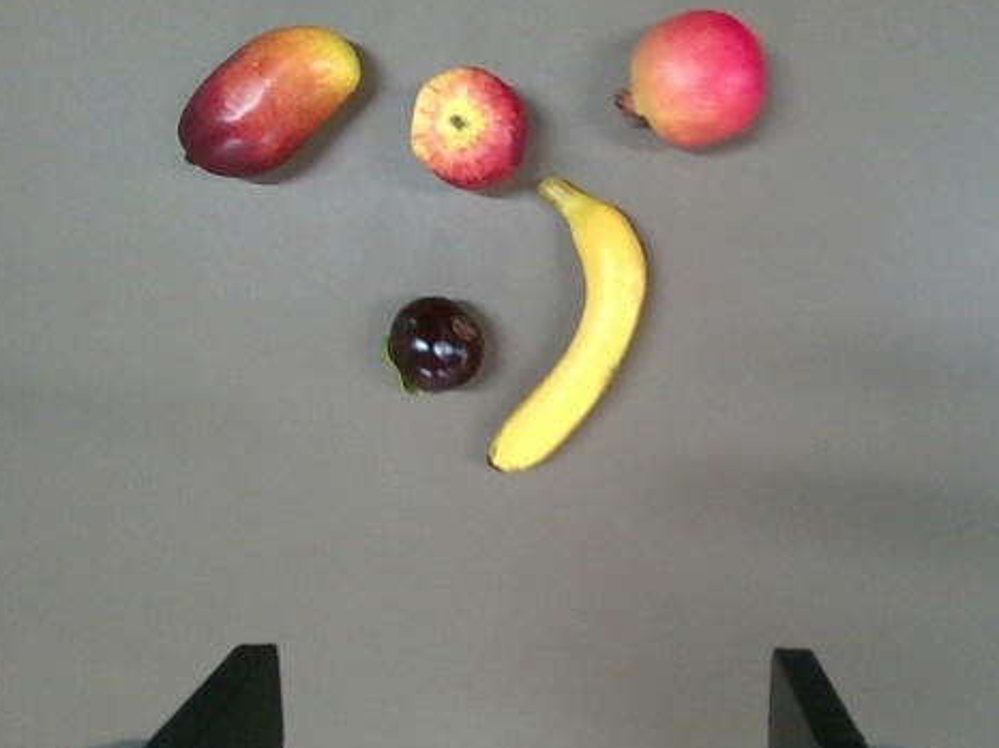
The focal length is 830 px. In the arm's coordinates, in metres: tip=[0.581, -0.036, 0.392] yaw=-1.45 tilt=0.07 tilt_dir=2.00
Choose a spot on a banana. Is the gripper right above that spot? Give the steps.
Banana: at (573, 389)
Spot straight below the gripper: (604, 404)
Offset right in the picture ~ -0.018 m
Offset up in the picture ~ 0.015 m
Picture right, in the arm's axes = (cos(yaw), sin(yaw)) = (cos(-1.45), sin(-1.45)) = (0.121, -0.993)
Picture up, in the arm's axes = (-sin(yaw), cos(yaw)) = (0.993, 0.121)
Move = offset right * picture right + offset up * picture up = -0.018 * (0.121, -0.993) + 0.015 * (0.993, 0.121) = (0.013, 0.020) m
Target = tip + move = (0.581, -0.036) + (0.013, 0.020) = (0.594, -0.016) m
Distance to move = sqrt(0.013**2 + 0.020**2) = 0.024 m
Lined up (within 0.02 m)? 0.024 >= 0.02, so no
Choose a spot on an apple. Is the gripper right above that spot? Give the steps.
Apple: at (468, 133)
Spot straight below the gripper: (604, 404)
Offset right in the picture ~ -0.072 m
Offset up in the picture ~ 0.167 m
Picture right, in the arm's axes = (cos(yaw), sin(yaw)) = (cos(-1.45), sin(-1.45)) = (0.121, -0.993)
Picture up, in the arm's axes = (-sin(yaw), cos(yaw)) = (0.993, 0.121)
Move = offset right * picture right + offset up * picture up = -0.072 * (0.121, -0.993) + 0.167 * (0.993, 0.121) = (0.157, 0.092) m
Target = tip + move = (0.581, -0.036) + (0.157, 0.092) = (0.738, 0.056) m
Distance to move = sqrt(0.157**2 + 0.092**2) = 0.182 m
Lined up (within 0.02 m)? 0.182 >= 0.02, so no
